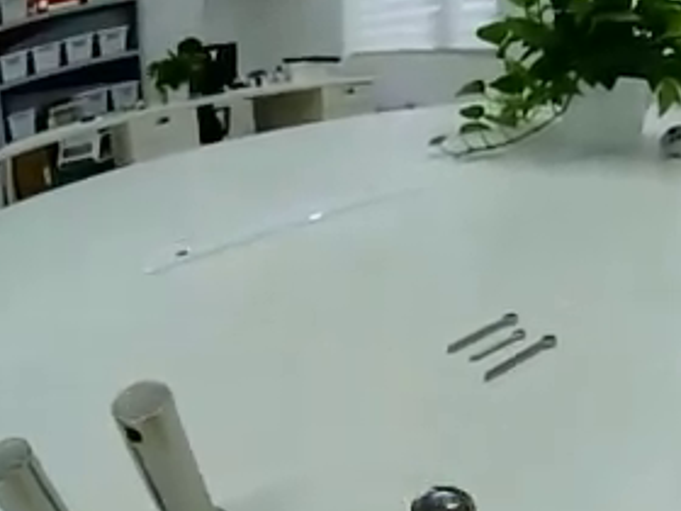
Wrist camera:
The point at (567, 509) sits 15.4 cm from the camera.
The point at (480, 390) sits 22.6 cm from the camera.
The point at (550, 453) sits 18.2 cm from the camera.
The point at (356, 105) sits 325.0 cm from the camera.
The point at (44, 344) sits 31.1 cm from the camera.
